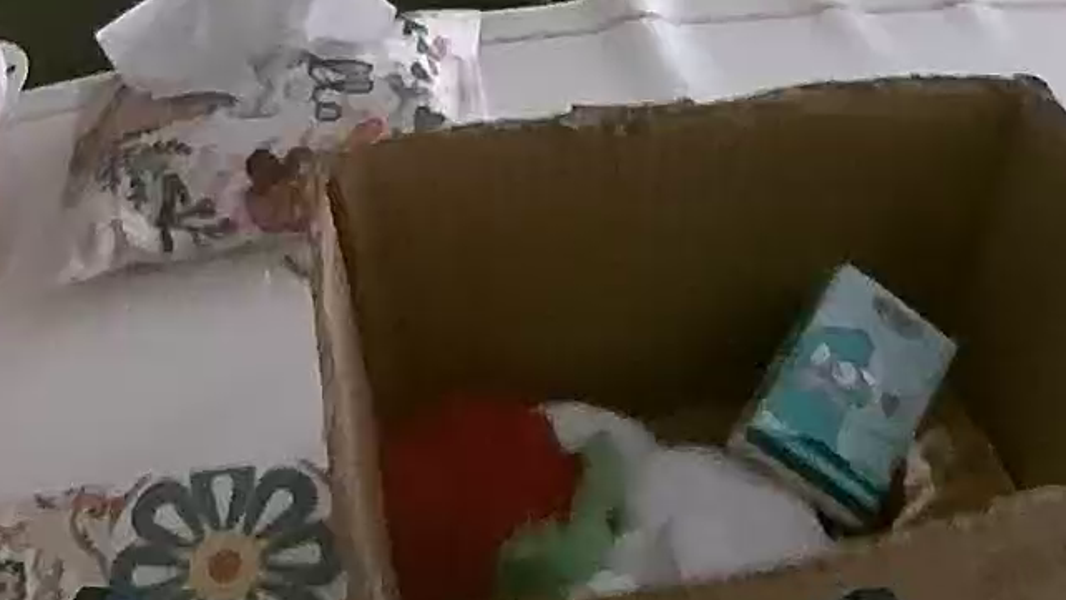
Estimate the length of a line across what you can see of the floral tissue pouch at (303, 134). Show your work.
Actual size ≈ 20.3 cm
Opposite edges: (67, 190), (479, 94)
Apparent size = √((479 − 67)² + (190 − 94)²) = 423 px
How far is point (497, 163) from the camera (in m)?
0.29
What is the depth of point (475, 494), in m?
0.30
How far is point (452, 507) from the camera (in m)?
0.30
